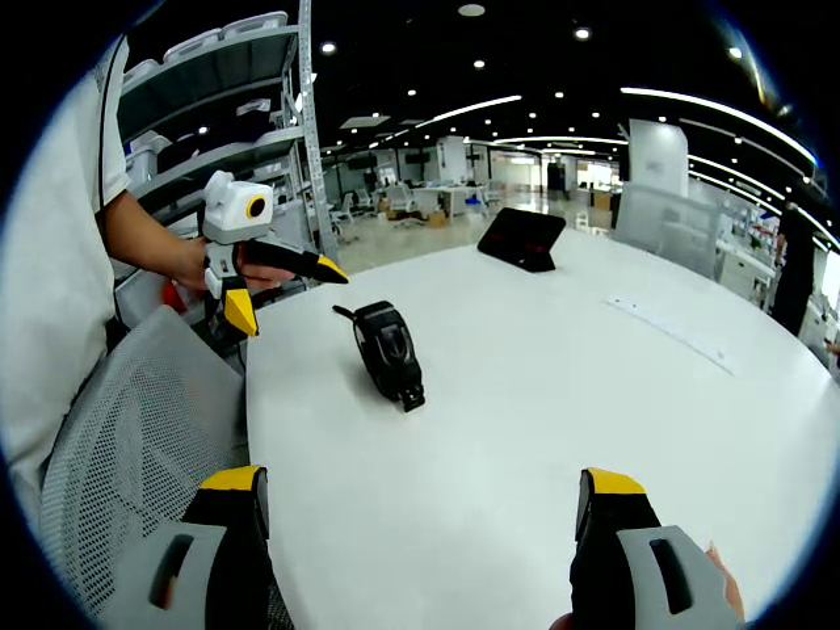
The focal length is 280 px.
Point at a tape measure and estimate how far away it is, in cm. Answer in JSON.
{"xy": [390, 345], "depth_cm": 25.6}
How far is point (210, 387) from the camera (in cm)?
25.0
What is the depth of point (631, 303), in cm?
40.7
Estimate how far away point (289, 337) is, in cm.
41.0
